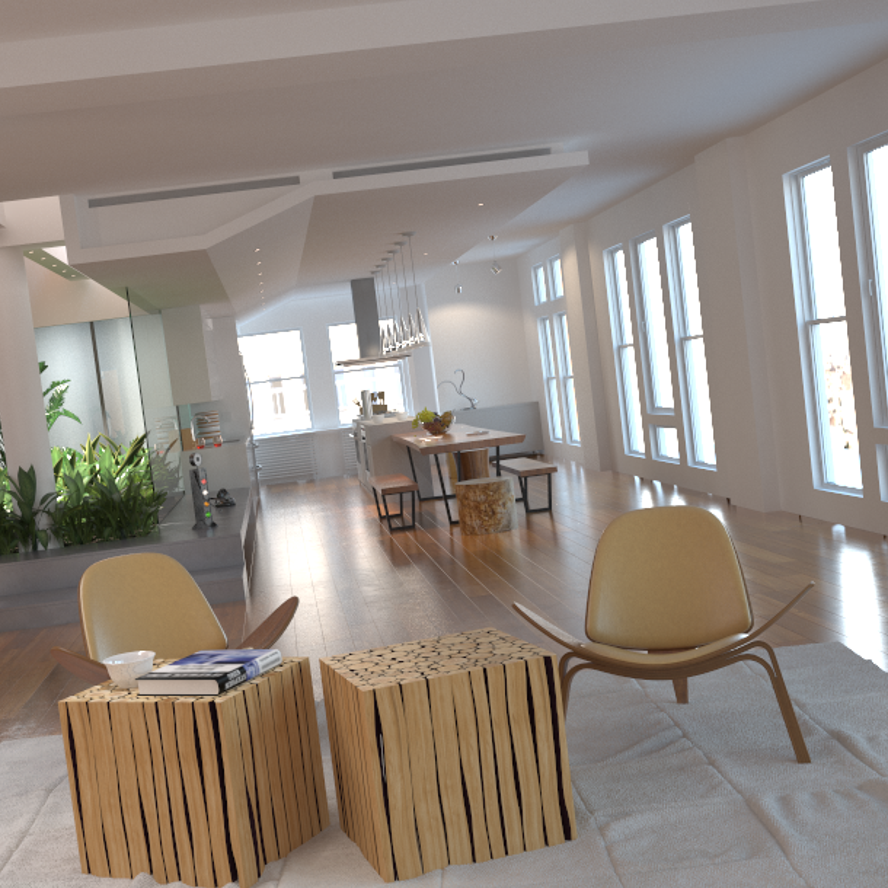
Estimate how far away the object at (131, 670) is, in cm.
375.3
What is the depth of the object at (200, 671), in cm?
368.5
